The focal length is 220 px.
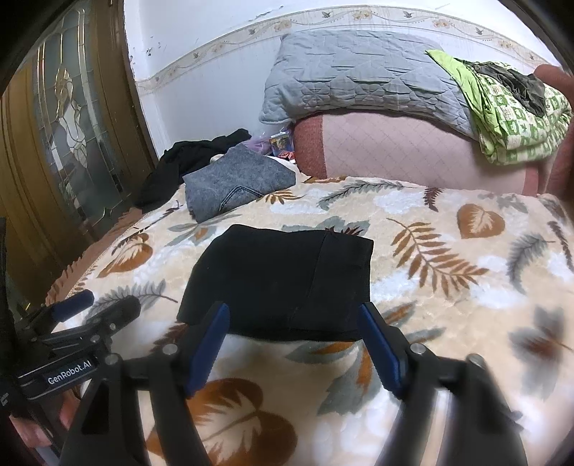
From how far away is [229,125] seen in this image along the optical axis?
0.857m

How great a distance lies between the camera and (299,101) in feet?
1.596

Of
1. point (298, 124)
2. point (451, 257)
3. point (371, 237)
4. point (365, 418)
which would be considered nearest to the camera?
point (365, 418)

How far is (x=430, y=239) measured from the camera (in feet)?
0.993

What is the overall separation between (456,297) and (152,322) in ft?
1.327

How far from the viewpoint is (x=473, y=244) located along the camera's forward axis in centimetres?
27.5

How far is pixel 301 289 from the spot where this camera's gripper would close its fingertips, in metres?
0.095

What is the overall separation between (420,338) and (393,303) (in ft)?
0.183

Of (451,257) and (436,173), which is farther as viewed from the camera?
(436,173)

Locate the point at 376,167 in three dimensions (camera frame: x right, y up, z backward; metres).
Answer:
(0.214, 0.203, -0.507)

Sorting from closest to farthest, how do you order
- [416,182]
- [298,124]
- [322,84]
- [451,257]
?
[451,257] → [322,84] → [416,182] → [298,124]

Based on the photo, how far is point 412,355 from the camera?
0.071 meters

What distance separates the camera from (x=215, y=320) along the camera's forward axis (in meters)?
0.099

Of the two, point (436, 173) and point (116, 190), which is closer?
point (436, 173)

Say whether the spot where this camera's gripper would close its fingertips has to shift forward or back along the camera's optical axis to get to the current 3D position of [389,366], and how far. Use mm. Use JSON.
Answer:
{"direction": "back", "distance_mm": 57}

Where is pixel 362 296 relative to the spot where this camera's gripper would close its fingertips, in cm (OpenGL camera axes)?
(6.9, -1.3, -8.2)

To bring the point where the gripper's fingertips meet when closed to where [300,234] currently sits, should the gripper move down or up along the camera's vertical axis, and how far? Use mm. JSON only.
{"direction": "up", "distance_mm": 50}

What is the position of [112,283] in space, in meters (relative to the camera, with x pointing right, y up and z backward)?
(-0.343, -0.068, -0.314)

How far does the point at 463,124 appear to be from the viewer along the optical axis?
1.168 feet

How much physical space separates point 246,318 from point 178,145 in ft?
2.288

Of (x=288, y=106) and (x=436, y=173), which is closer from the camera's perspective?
(x=436, y=173)

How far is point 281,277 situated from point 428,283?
189mm

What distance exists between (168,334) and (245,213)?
0.272 m

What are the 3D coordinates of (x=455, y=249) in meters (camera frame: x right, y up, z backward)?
(0.253, -0.003, -0.277)

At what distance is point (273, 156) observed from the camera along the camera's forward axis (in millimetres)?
599

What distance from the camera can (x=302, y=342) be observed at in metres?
0.221

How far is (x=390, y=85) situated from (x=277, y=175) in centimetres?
36.3
